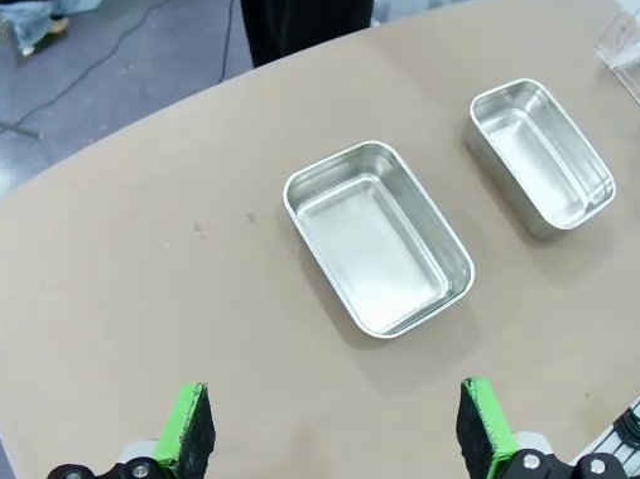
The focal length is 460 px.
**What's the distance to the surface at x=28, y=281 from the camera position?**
The surface at x=28, y=281 has a depth from the camera of 447 millimeters.

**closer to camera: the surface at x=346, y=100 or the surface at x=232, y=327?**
From the camera's viewpoint, the closer of the surface at x=346, y=100 and the surface at x=232, y=327 is the surface at x=232, y=327.

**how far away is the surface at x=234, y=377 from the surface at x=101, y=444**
distance from the surface at x=101, y=444 to the surface at x=234, y=377 is roughly 158 millimeters

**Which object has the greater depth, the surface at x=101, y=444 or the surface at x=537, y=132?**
In terms of distance to the camera, between the surface at x=101, y=444 and the surface at x=537, y=132 the larger belongs to the surface at x=537, y=132.

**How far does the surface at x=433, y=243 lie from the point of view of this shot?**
Along the camera's viewing axis, the surface at x=433, y=243 is 470 millimeters out.

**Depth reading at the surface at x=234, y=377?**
The surface at x=234, y=377 has a depth from the camera of 423 millimeters.

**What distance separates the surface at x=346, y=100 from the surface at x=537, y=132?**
The vector from the surface at x=346, y=100 to the surface at x=537, y=132 has a length of 247 millimeters.

